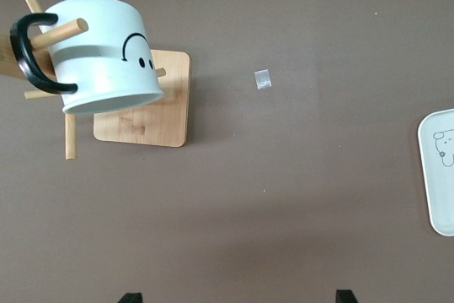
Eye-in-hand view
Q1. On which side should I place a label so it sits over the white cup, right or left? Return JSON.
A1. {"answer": "left"}

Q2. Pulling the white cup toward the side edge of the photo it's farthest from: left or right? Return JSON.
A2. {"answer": "right"}

